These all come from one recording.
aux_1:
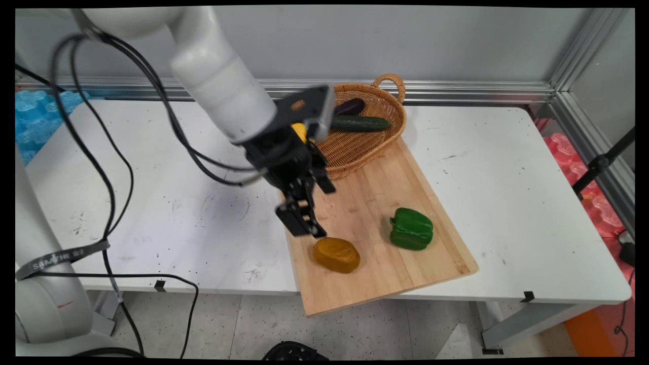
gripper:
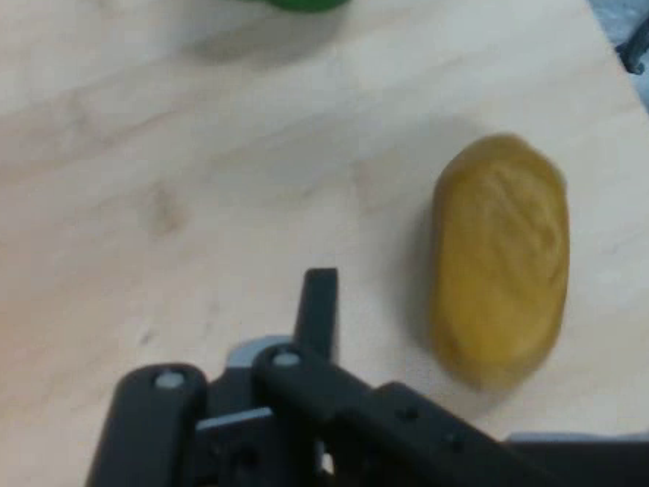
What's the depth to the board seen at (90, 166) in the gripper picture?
roughly 35.0 cm

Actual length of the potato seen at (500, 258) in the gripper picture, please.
roughly 9.1 cm

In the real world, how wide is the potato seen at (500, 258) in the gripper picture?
roughly 4.6 cm

